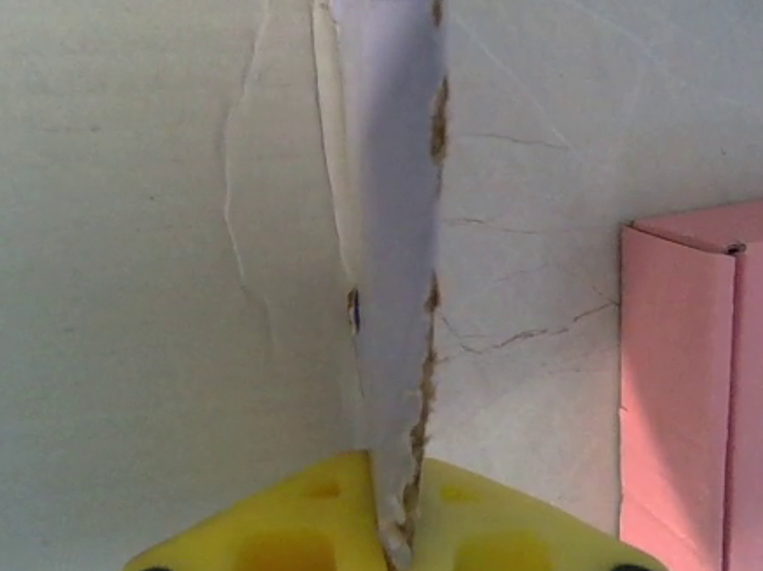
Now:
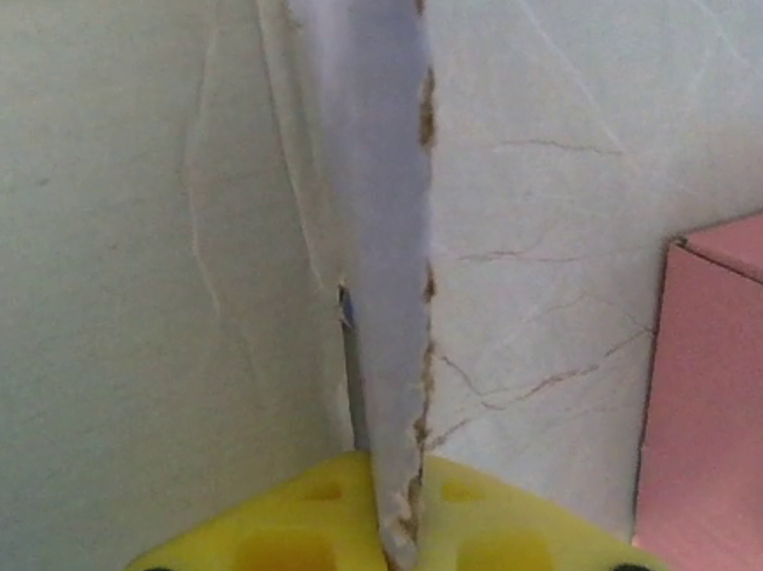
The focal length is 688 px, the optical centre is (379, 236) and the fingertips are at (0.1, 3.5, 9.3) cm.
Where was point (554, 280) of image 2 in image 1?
[518, 248]
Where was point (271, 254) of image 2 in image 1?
[296, 226]
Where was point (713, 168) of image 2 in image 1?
[659, 167]
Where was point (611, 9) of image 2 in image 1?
[548, 38]
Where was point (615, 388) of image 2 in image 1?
[587, 351]
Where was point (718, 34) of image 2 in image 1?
[649, 57]
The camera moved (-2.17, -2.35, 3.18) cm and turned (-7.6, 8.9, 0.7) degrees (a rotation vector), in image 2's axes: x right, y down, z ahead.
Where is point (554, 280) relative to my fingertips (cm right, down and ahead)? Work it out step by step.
In image 1: (518, 248)
Lens distortion: small
Corrected for the turn = (518, 248) rotated by (7.6, -8.9, -0.7) degrees = (409, 156)
Shift in x = 409 - 554 = -145 px
Pixels from centre = 409 - 379 = 30 px
Depth = (focal length × move right - pixels from centre × move ahead) / shift = (688 × (-2.17) - 30 × 3.18) / (-145) = (-1492.96 - 95.4) / (-145) = -1588.36 / (-145) = 11.0 cm
Right of the camera = (x - centre x) × depth / focal length = (554 - 379) × 11.0 / 688 = 2.8 cm
Down from the camera = (y - centre y) × depth / focal length = (280 - 236) × 11.0 / 688 = 0.7 cm
Offset = (right, down, depth) - fingertips = (2.8, 0.7, 11.0) - (0.1, 3.5, 9.3) = (2.7, -2.8, 1.7) cm
Between the fingers? no
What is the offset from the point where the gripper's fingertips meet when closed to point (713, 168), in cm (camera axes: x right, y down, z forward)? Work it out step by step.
In image 1: (659, 167)
Lens distortion: small
Corrected for the turn = (659, 167) rotated by (7.6, -8.9, -0.7) degrees = (544, 76)
Shift in x = 544 - 713 = -169 px
Pixels from centre = 544 - 379 = 165 px
Depth = (focal length × move right - pixels from centre × move ahead) / shift = (688 × (-2.17) - 165 × 3.18) / (-169) = (-1492.96 - 524.7) / (-169) = -2017.66 / (-169) = 11.9 cm
Right of the camera = (x - centre x) × depth / focal length = (713 - 379) × 11.9 / 688 = 5.8 cm
Down from the camera = (y - centre y) × depth / focal length = (168 - 236) × 11.9 / 688 = -1.2 cm
Offset = (right, down, depth) - fingertips = (5.8, -1.2, 11.9) - (0.1, 3.5, 9.3) = (5.7, -4.7, 2.6) cm
Between the fingers? no
